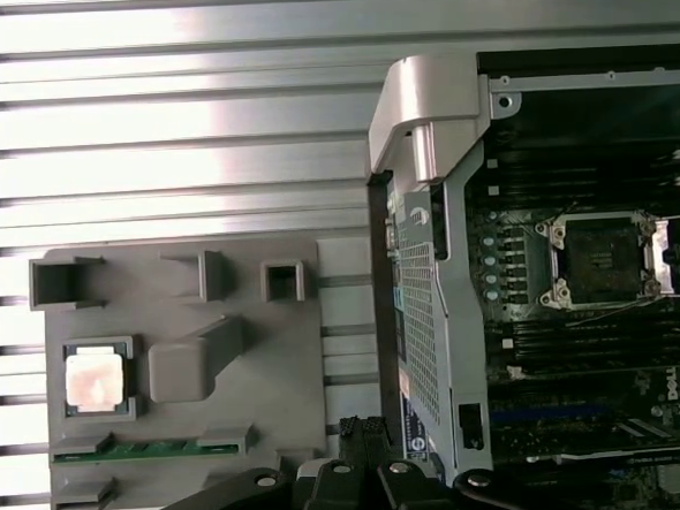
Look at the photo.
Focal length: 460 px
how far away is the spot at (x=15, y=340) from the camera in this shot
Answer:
That's 363 mm.
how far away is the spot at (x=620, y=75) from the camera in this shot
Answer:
That's 210 mm.
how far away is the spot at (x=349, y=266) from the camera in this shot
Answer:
That's 372 mm.
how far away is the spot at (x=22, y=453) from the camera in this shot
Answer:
That's 360 mm.
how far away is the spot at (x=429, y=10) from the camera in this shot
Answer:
That's 381 mm.
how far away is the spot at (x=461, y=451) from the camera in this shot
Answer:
That's 202 mm.
